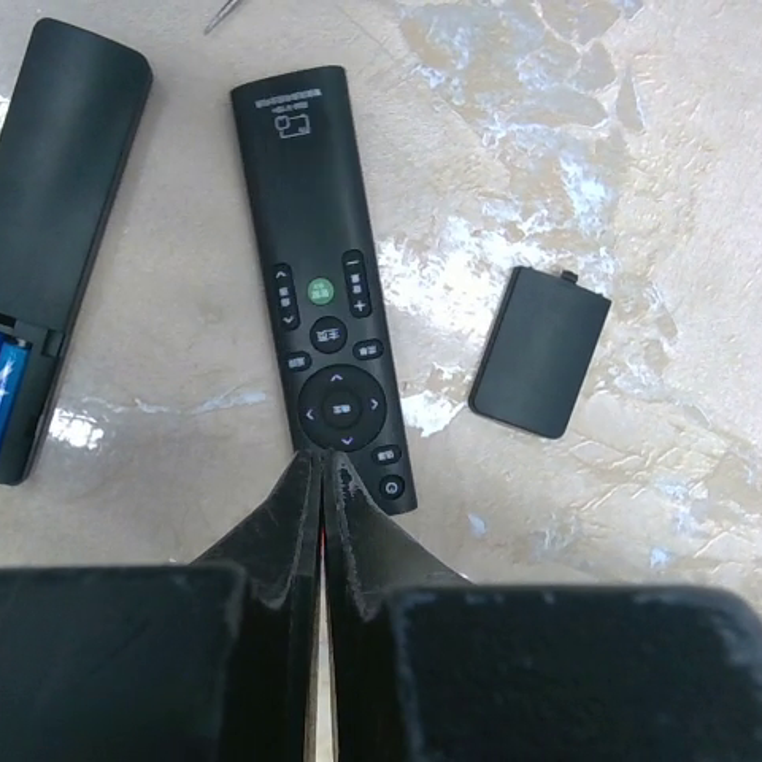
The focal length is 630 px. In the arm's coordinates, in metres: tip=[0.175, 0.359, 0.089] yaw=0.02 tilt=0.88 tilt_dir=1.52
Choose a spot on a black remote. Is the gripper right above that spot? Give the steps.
Black remote: at (292, 118)
Spot straight below the gripper: (306, 440)
Offset right in the picture ≈ -0.006 m
Offset up in the picture ≈ 0.107 m
Picture right, in the arm's axes = (cos(yaw), sin(yaw)) = (cos(0.02), sin(0.02)) = (1.000, 0.020)
Picture up, in the arm's axes = (-sin(yaw), cos(yaw)) = (-0.020, 1.000)
Move = offset right × picture right + offset up × picture up = -0.006 × (1.000, 0.020) + 0.107 × (-0.020, 1.000) = (-0.008, 0.107) m
Goal = tip + move = (0.175, 0.359) + (-0.008, 0.107) = (0.167, 0.466) m
Length of the move = √((-0.008)² + 0.107²) = 0.107 m
Lined up (within 0.02 m)? 0.107 ≥ 0.02, so no
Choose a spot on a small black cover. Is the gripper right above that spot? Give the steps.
Small black cover: at (550, 321)
Spot straight below the gripper: (306, 440)
Offset right in the picture ≈ 0.088 m
Offset up in the picture ≈ 0.043 m
Picture right, in the arm's axes = (cos(yaw), sin(yaw)) = (cos(0.02), sin(0.02)) = (1.000, 0.020)
Picture up, in the arm's axes = (-sin(yaw), cos(yaw)) = (-0.020, 1.000)
Move = offset right × picture right + offset up × picture up = 0.088 × (1.000, 0.020) + 0.043 × (-0.020, 1.000) = (0.087, 0.045) m
Goal = tip + move = (0.175, 0.359) + (0.087, 0.045) = (0.262, 0.404) m
Length of the move = √(0.087² + 0.045²) = 0.098 m
Lined up (within 0.02 m)? 0.098 ≥ 0.02, so no
